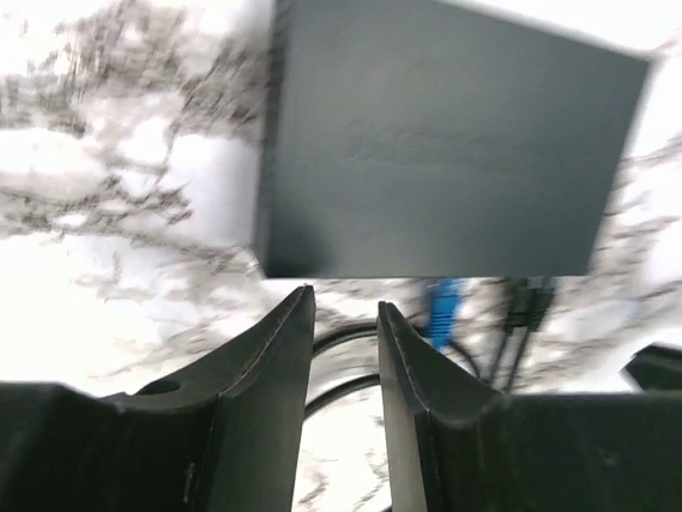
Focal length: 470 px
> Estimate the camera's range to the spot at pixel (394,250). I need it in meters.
The spot at pixel (394,250) sits about 0.175 m away.
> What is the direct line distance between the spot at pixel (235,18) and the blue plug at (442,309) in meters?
Somewhere around 0.141 m.
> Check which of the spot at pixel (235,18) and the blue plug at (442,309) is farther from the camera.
The blue plug at (442,309) is more distant.
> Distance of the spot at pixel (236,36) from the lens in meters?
Maybe 0.155 m.
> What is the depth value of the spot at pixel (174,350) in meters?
About 0.186 m.
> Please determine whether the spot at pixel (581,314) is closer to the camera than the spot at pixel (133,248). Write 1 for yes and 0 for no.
0
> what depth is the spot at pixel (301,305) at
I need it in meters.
Somewhere near 0.152 m.
